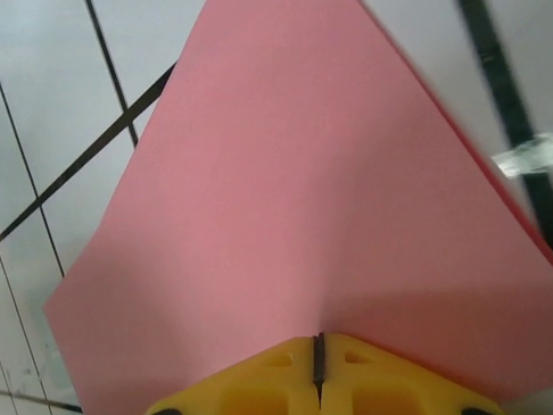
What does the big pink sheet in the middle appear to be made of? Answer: It appears to be made of paper or thin card.
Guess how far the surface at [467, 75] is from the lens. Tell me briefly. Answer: About 62 mm.
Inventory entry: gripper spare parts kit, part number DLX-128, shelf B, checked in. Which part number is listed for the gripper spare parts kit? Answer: The listed part number is DLX-128.
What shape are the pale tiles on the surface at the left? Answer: Four-sided, like squares or rectangles
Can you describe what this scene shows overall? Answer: A large pinkish-red sheet fills most of the view, lying over a pale tiled surface crossed by dark lines. The tips of a yellow gripper meet at the bottom edge. A shiny, clear or silvery piece sits on a dark strip at the right.
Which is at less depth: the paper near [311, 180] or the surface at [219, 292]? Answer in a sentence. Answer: The paper near [311, 180] is closer to the camera.
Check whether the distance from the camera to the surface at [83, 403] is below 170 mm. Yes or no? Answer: No.
